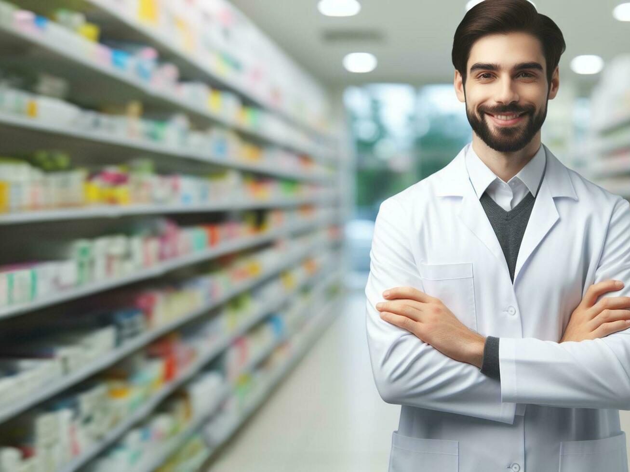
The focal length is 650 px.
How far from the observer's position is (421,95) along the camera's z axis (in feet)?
34.3

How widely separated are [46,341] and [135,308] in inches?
26.0

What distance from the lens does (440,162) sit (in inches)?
413

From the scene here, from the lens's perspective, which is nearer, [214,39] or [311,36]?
[214,39]

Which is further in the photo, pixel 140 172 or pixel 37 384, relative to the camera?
pixel 140 172

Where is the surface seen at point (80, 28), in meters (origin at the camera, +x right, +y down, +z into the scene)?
(-0.88, -0.78, 2.46)

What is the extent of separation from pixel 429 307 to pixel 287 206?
5.53m

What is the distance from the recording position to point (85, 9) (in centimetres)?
263

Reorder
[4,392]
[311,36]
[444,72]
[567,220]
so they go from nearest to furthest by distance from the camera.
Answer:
[567,220]
[4,392]
[311,36]
[444,72]

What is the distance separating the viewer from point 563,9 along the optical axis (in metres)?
5.18

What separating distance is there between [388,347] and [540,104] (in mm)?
682

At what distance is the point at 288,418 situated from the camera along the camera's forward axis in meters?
4.87

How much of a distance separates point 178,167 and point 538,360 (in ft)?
10.7

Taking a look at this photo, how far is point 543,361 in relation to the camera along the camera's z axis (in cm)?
144

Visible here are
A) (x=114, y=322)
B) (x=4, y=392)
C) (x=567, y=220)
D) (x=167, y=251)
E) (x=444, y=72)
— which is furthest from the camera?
(x=444, y=72)

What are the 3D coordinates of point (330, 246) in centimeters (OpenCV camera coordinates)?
(22, 15, 941)

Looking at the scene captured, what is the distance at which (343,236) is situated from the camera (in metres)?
10.1

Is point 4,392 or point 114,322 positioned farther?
point 114,322

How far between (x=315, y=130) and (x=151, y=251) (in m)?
5.37

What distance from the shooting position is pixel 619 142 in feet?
22.0

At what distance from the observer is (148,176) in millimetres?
3150

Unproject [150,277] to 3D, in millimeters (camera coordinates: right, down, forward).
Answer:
(-926, 234, 3658)

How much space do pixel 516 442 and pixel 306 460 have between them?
2617 millimetres
